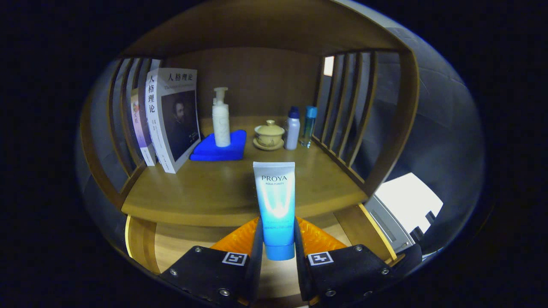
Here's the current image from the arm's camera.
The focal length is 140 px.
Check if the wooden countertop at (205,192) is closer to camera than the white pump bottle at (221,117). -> yes
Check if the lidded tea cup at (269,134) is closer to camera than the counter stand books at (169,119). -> no
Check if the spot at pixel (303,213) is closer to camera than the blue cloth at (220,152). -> yes
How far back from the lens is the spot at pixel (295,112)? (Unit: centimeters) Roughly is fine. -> Around 34 cm.
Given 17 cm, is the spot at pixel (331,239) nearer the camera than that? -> yes
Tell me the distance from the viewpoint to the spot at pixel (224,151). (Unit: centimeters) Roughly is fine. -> I'd say 33 cm.
